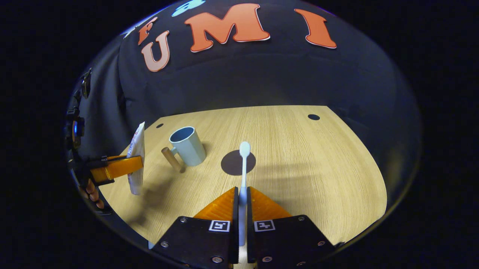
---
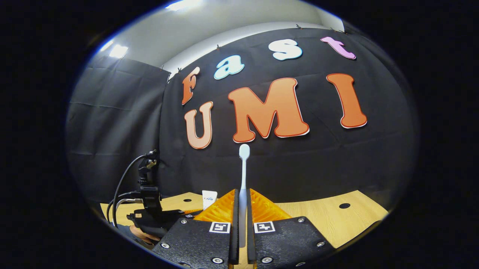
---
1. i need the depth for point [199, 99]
roughly 74 centimeters
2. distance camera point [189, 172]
roughly 77 centimeters
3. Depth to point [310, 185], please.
roughly 42 centimeters
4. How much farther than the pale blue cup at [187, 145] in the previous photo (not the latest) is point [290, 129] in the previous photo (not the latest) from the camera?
roughly 11 centimeters
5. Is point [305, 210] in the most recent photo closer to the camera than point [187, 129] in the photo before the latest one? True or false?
false
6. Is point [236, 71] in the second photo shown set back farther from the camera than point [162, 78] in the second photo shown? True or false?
false
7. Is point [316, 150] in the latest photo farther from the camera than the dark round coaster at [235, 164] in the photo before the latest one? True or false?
true
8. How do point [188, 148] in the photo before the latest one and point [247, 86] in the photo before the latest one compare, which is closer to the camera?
point [188, 148] in the photo before the latest one
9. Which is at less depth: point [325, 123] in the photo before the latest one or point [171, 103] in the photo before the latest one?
point [325, 123] in the photo before the latest one
